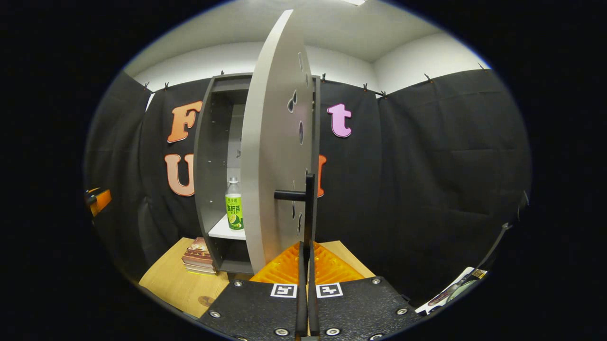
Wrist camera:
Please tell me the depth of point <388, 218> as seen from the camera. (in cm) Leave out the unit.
103.0
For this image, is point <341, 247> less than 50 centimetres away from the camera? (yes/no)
no
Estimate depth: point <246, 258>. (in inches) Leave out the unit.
24.1
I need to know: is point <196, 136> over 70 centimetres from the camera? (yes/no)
no
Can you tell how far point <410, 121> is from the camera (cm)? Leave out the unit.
85.8
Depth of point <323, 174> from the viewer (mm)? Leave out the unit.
1023
